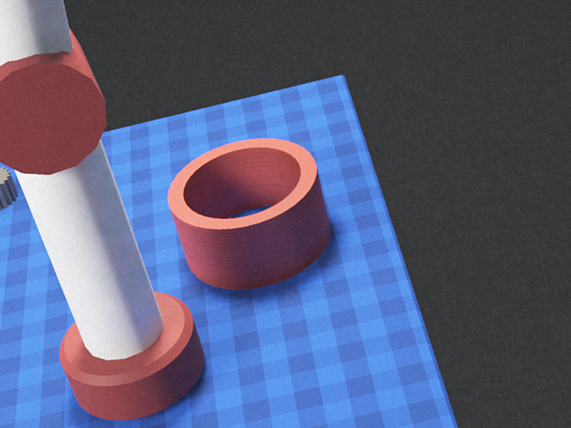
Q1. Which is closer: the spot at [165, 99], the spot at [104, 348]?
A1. The spot at [104, 348].

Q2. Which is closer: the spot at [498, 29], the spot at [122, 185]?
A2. The spot at [122, 185].

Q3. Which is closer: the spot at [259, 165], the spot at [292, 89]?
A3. The spot at [259, 165].

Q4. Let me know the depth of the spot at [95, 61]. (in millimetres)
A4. About 2776 mm.

